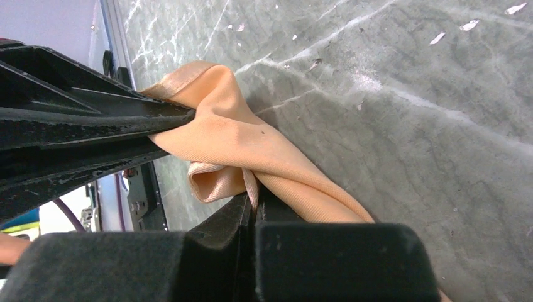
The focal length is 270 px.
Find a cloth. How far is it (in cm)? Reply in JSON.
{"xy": [239, 152], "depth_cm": 10.2}
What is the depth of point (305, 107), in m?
0.136
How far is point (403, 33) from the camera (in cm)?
9.8
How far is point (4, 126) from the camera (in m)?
0.085
